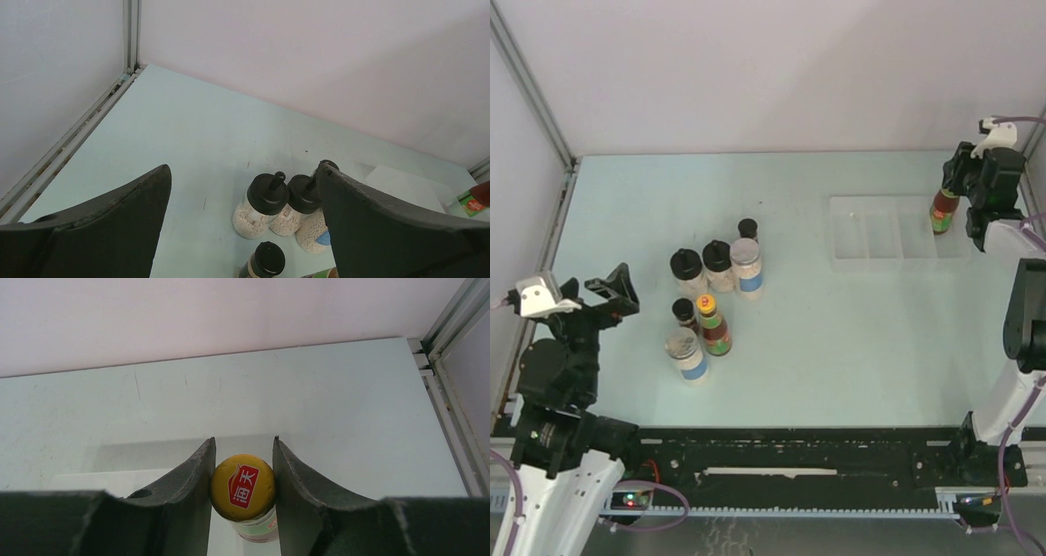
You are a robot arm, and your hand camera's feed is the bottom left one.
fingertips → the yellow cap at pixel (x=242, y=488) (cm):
3.6
